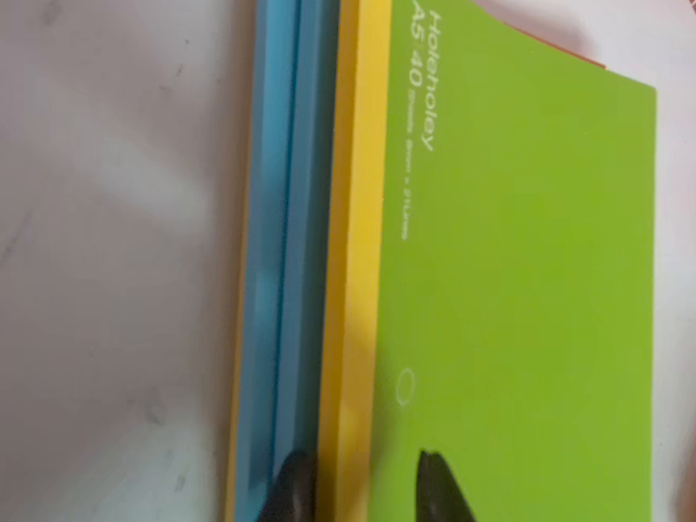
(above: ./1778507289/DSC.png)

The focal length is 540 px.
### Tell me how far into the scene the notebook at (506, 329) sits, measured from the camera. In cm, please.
approximately 13.6 cm

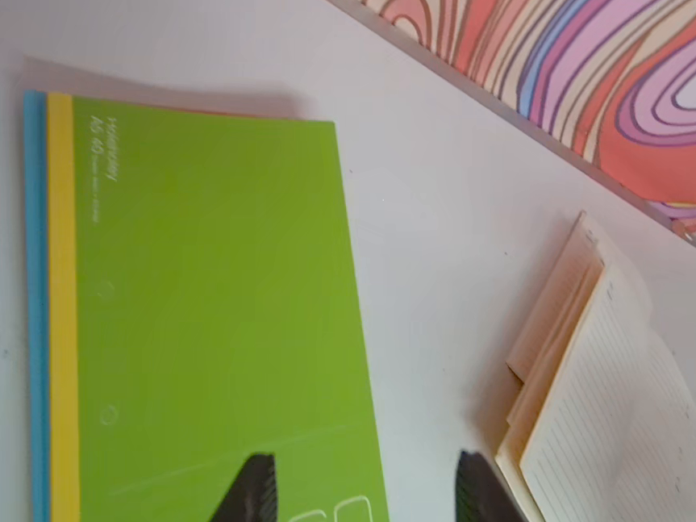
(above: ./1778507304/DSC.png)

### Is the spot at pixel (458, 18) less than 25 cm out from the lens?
no

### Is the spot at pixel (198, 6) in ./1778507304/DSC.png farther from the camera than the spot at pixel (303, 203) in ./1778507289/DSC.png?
yes

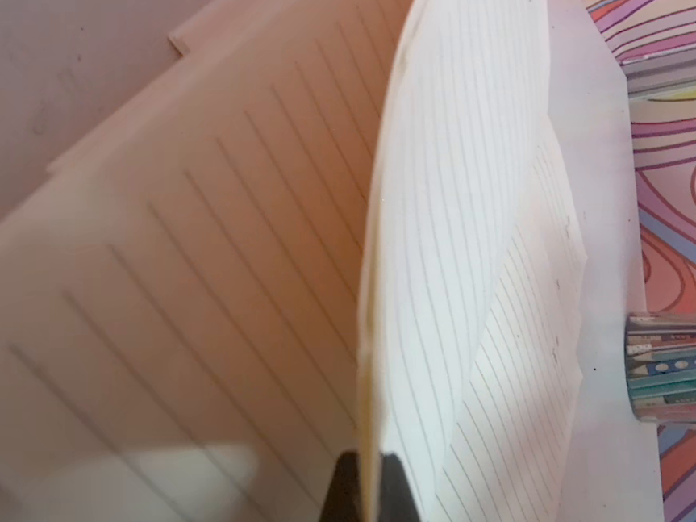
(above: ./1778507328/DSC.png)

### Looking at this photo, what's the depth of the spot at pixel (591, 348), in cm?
approximately 37.6 cm

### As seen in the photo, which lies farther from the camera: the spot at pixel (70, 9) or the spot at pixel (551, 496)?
the spot at pixel (551, 496)

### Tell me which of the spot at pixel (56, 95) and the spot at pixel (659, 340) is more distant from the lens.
the spot at pixel (659, 340)

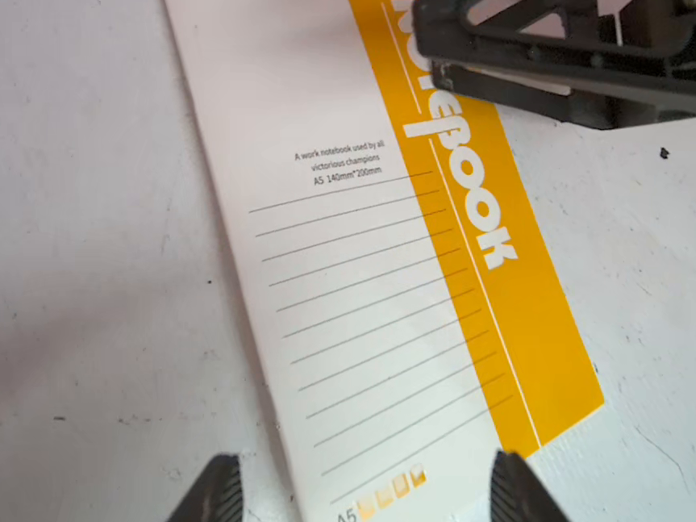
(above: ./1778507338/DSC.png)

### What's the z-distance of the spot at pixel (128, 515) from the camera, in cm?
approximately 16.4 cm

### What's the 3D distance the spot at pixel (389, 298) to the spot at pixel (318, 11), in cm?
approximately 11.4 cm

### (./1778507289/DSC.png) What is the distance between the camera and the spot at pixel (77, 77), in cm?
approximately 9.0 cm

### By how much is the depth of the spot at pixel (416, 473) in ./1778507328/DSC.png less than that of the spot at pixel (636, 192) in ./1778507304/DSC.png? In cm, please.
49.7 cm

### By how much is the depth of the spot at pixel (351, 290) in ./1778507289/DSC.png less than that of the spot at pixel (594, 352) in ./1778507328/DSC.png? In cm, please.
28.1 cm

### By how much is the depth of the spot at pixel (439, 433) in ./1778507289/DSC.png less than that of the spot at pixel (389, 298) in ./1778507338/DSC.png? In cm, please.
8.6 cm

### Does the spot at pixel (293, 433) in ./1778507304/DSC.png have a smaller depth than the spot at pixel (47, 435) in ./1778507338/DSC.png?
no

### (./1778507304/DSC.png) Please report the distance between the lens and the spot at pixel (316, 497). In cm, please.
approximately 27.5 cm

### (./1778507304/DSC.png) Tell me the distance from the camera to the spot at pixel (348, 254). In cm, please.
approximately 30.7 cm

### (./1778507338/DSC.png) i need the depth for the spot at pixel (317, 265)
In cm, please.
approximately 19.8 cm

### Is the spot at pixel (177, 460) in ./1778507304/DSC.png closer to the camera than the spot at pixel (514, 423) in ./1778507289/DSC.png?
no

